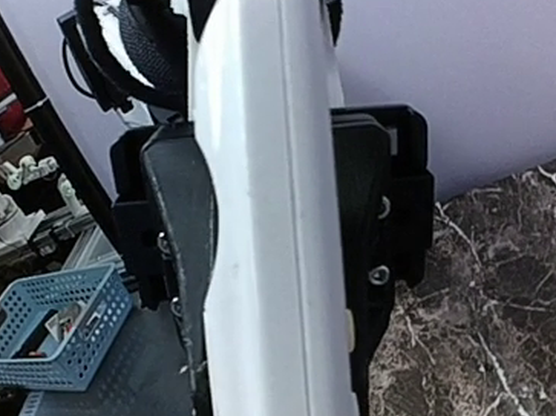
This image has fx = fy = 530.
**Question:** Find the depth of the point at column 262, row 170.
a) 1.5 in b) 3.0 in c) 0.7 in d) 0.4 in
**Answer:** b

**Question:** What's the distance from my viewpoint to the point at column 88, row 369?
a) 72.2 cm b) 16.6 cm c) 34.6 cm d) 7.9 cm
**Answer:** a

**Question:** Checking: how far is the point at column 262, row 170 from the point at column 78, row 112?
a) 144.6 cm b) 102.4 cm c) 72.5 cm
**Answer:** c

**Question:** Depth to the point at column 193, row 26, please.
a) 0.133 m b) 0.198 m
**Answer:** a

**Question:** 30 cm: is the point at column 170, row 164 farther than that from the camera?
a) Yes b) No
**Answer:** b

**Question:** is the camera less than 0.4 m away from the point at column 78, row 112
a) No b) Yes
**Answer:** a

